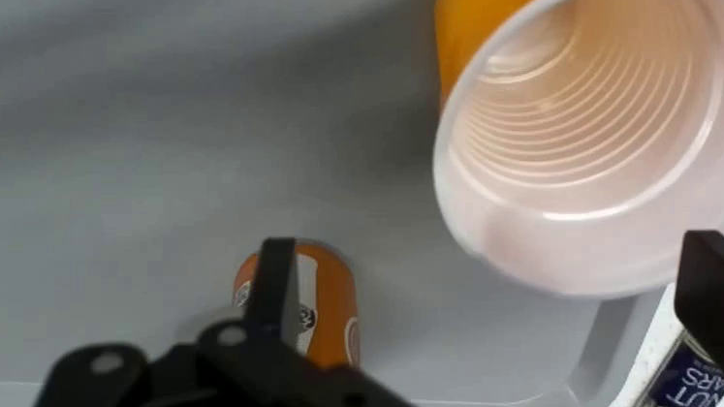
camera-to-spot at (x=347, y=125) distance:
296 mm
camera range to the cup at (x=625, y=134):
223 mm
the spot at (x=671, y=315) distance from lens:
370 mm
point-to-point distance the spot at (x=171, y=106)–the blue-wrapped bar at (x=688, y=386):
296 mm
